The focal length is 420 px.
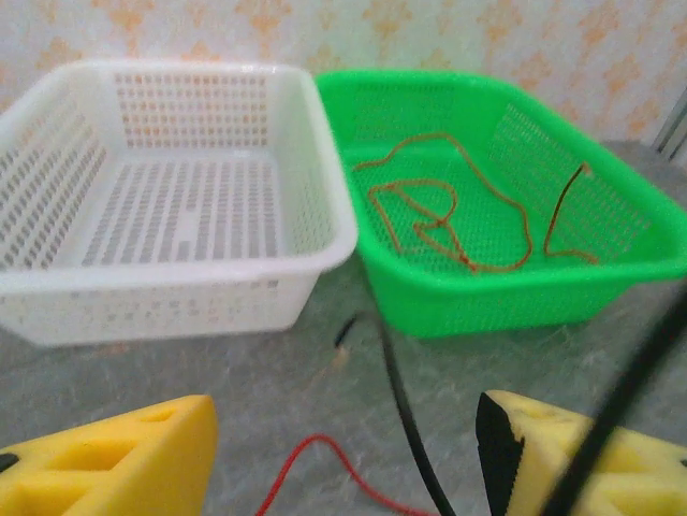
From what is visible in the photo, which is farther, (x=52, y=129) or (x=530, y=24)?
(x=530, y=24)

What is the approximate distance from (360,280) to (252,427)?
0.527 feet

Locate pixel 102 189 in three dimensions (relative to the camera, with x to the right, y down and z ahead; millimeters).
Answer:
(-247, -72, 439)

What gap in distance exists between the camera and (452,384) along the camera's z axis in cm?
30.9

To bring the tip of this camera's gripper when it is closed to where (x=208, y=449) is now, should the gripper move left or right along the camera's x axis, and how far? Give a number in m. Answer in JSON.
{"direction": "left", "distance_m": 0.030}

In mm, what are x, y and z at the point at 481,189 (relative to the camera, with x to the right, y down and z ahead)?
(172, -83, 506)

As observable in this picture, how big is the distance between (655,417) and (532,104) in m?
0.340

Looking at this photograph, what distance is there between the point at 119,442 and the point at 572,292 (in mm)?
306

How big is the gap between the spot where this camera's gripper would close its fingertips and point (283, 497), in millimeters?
186

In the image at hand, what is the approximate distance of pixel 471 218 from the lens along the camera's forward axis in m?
0.459

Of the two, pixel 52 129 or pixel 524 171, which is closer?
pixel 52 129

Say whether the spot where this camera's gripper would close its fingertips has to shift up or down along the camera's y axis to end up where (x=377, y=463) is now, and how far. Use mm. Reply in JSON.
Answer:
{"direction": "down", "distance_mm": 93}

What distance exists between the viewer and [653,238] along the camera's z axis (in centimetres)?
33.1

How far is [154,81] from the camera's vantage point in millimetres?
467

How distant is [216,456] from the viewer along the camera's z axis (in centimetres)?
25.9

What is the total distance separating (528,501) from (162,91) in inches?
20.44

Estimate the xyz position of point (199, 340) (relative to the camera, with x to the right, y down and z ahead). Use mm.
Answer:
(-106, 62, 321)

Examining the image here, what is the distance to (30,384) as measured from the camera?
28.3 centimetres

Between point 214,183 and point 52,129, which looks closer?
point 52,129

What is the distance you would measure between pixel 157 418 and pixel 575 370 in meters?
0.335

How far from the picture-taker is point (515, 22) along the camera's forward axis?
51.9 centimetres

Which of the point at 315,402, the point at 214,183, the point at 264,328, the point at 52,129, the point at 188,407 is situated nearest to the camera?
the point at 188,407

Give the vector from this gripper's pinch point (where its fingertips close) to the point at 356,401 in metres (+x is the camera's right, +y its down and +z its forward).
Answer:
(0.012, 0.064, 0.199)

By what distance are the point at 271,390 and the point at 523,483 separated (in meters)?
0.244

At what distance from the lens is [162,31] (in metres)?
0.454

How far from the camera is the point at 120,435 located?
0.073m

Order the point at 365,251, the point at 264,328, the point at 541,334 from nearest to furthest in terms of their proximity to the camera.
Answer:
the point at 365,251 → the point at 264,328 → the point at 541,334
